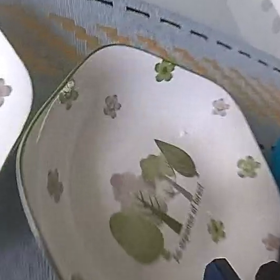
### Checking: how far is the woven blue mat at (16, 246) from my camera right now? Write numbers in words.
six inches

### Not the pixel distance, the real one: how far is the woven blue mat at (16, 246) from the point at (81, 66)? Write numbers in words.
four inches

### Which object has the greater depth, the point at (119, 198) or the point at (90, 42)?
the point at (90, 42)

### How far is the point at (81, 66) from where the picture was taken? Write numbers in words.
seven inches

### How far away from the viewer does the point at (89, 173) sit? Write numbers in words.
seven inches

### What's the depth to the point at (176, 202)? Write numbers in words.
eight inches

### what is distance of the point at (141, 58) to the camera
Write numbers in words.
eight inches

